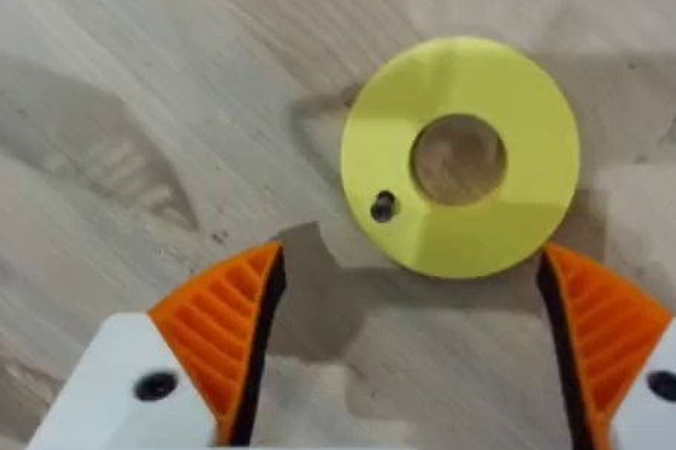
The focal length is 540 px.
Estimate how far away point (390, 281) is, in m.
0.23
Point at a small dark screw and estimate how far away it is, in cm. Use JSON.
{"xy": [157, 384], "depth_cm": 15.1}
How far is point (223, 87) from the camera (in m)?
0.22
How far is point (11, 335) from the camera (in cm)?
25.8
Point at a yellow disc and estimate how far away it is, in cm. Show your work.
Position in the image: (465, 75)
Edges: (459, 37), (459, 276)
Size in pixels = 276 - 37 = 239 px
Physical size ≈ 9.0 cm
Distance from the camera = focal length · physical size / size in pixels = 540 · 9.0 / 239 = 20.3 cm
